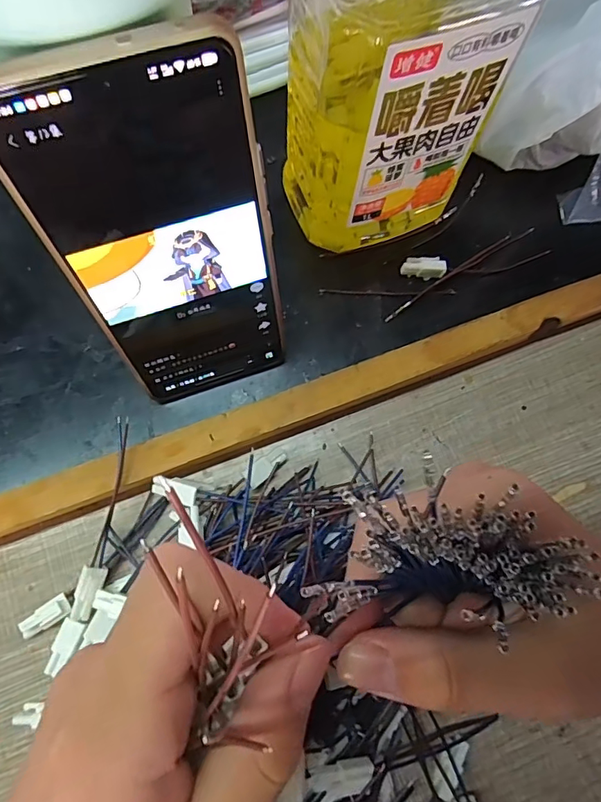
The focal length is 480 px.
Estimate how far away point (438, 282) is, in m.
0.289
